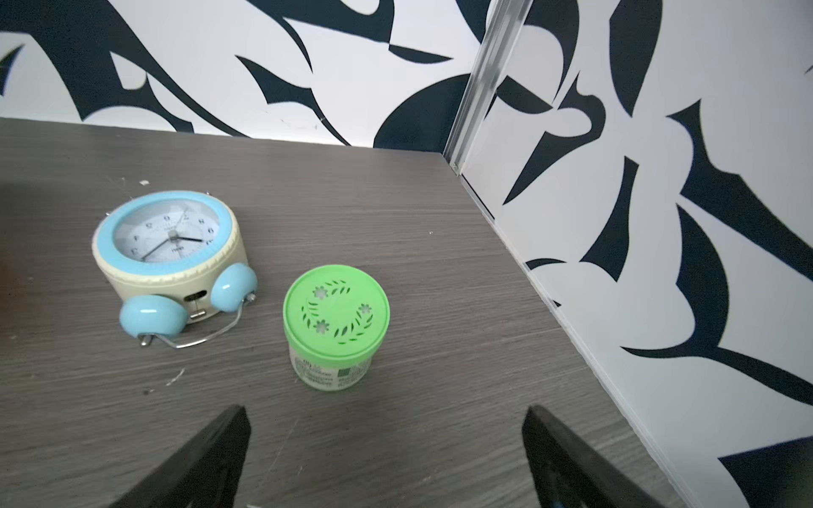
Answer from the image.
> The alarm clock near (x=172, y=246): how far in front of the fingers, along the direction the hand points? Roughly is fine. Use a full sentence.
Depth-wise, along the approach, the alarm clock near (x=172, y=246) lies in front of the fingers by 4 inches.
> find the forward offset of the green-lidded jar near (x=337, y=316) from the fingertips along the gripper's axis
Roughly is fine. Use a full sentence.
In the gripper's forward direction, the gap from the tips to the green-lidded jar near (x=337, y=316) measures 3 inches.
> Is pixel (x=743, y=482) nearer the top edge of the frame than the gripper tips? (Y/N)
N.
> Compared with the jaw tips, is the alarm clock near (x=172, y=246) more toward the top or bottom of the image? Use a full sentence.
The alarm clock near (x=172, y=246) is closer to the top edge than the jaw tips.
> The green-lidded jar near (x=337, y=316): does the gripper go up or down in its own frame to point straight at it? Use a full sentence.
In the gripper frame, the vertical direction toward the green-lidded jar near (x=337, y=316) is down.
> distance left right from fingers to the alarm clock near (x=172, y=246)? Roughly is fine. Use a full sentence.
The left/right gap between the gripper fingers and the alarm clock near (x=172, y=246) measures 6 inches left.
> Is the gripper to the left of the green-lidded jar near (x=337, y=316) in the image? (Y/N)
N
